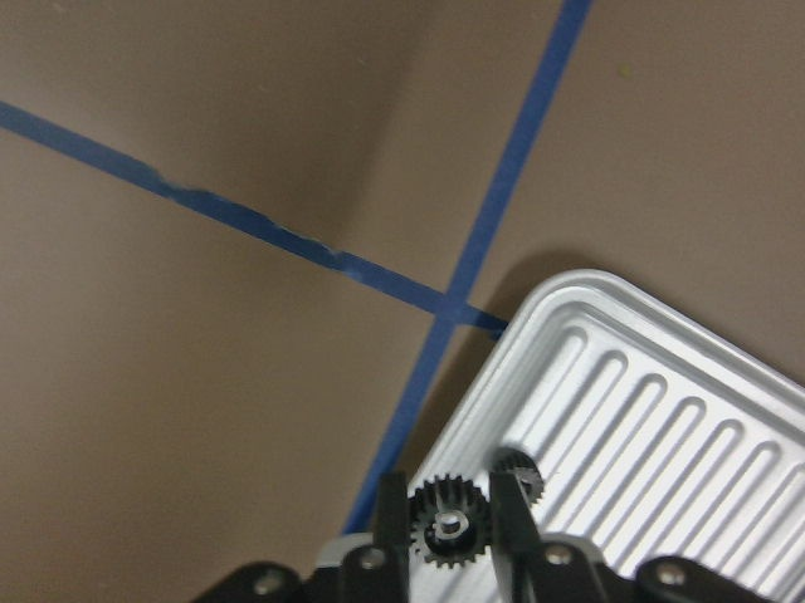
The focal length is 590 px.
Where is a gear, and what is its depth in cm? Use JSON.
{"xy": [450, 524], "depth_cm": 14.9}
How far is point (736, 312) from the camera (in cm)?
24.5
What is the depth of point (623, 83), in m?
0.229
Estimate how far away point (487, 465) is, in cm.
25.9
